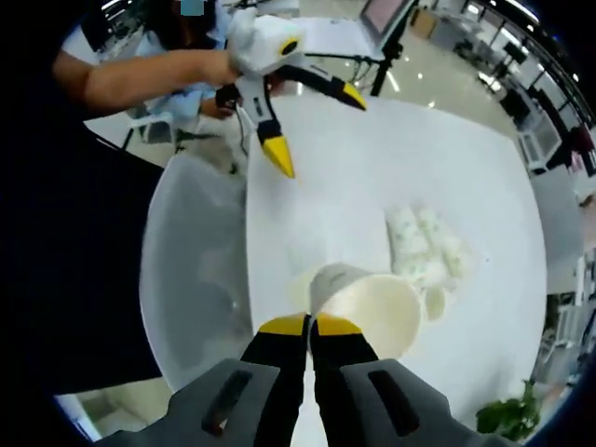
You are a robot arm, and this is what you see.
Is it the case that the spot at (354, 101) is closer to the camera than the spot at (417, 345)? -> yep
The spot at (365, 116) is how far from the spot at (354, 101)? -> about 10.0 inches
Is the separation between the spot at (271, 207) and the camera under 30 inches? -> yep
